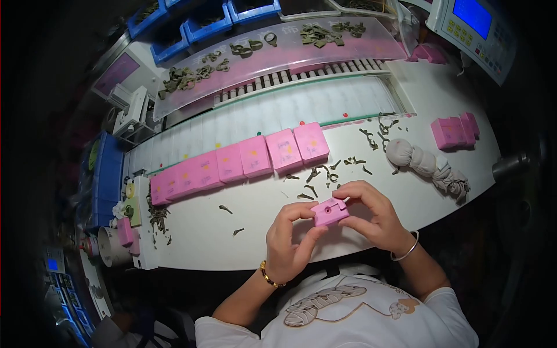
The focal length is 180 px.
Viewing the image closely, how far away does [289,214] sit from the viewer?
0.231 metres

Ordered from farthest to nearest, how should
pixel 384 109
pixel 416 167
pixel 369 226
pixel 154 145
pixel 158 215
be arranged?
pixel 154 145
pixel 158 215
pixel 384 109
pixel 416 167
pixel 369 226

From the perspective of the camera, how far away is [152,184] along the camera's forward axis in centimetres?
37.1

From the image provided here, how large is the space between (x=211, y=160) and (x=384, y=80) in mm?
491

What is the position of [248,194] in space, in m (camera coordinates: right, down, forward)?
(-0.066, 0.041, 0.356)

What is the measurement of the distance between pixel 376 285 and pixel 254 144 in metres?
0.348

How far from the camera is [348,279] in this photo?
291 mm

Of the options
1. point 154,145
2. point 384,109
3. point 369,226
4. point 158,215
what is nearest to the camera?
point 369,226

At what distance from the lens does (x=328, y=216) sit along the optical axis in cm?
25.0

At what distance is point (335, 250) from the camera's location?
30.3 centimetres

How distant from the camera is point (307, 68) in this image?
1.291 feet

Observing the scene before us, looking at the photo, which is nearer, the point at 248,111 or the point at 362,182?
the point at 362,182

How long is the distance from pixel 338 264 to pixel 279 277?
208 mm

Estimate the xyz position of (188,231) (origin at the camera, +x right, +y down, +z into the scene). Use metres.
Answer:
(-0.216, 0.134, 0.360)

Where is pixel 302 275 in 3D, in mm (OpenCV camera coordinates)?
(54, 250, 387)

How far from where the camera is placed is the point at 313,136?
32.2 cm

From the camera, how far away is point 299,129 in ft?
1.084

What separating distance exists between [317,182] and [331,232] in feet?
0.323

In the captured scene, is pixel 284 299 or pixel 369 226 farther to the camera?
pixel 284 299

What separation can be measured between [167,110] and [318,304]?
48.7 centimetres

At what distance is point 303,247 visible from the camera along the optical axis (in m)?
0.242

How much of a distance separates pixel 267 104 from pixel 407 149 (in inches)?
12.47

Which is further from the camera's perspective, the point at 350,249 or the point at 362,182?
the point at 350,249
